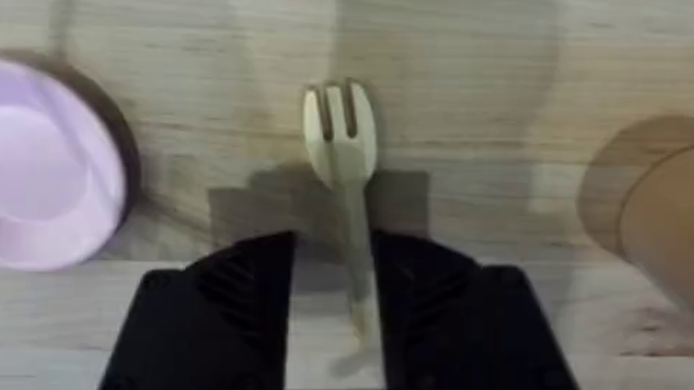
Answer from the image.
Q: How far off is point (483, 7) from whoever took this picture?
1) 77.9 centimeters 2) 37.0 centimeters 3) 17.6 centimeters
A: 3
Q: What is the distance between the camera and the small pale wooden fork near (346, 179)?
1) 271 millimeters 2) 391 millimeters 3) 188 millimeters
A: 3
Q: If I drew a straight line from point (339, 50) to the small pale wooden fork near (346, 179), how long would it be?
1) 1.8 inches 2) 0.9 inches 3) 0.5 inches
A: 1
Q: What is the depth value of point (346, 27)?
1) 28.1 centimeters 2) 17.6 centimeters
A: 2
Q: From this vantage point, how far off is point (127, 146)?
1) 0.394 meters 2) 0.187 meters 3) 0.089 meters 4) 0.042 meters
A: 2
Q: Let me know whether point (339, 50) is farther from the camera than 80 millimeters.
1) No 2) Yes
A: 2
